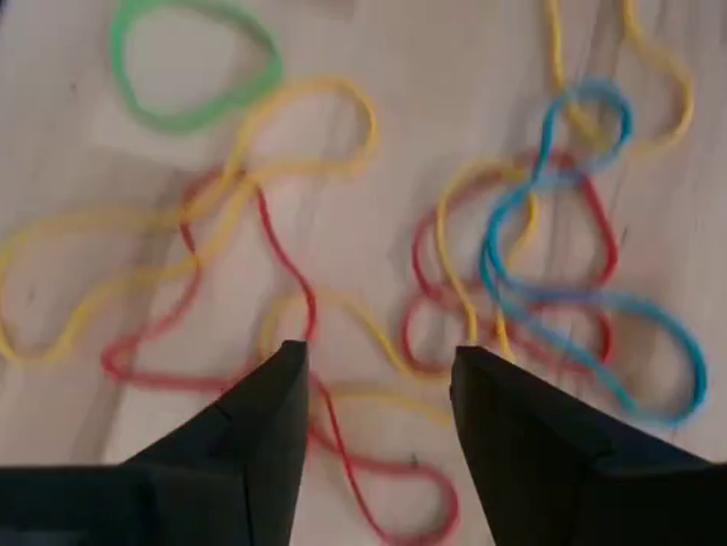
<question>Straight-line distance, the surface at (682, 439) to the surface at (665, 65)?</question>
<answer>123 millimetres.</answer>
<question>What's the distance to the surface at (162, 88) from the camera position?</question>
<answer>175 millimetres.</answer>
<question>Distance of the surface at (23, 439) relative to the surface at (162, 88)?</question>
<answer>131 millimetres.</answer>
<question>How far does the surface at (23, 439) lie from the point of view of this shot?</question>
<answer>158 millimetres.</answer>
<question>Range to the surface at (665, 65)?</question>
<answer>173 millimetres.</answer>
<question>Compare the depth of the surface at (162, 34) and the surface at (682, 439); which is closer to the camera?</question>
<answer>The surface at (682, 439).</answer>
